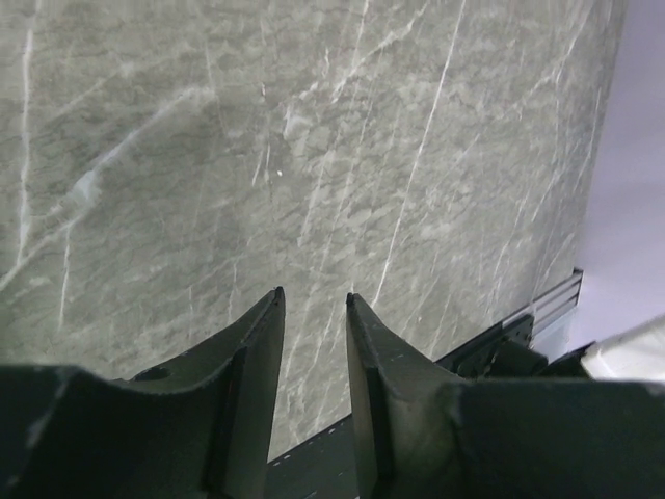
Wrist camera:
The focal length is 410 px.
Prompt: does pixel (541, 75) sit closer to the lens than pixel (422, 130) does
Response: No.

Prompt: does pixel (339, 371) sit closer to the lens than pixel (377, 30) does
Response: No.

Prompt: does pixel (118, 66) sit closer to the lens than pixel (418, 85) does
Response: Yes.

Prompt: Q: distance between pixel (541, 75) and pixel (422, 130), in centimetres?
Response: Approx. 21.8 centimetres.

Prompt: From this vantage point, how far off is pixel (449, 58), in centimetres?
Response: Approx. 36.7 centimetres.

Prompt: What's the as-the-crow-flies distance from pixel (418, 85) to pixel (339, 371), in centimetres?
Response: Approx. 27.0 centimetres.

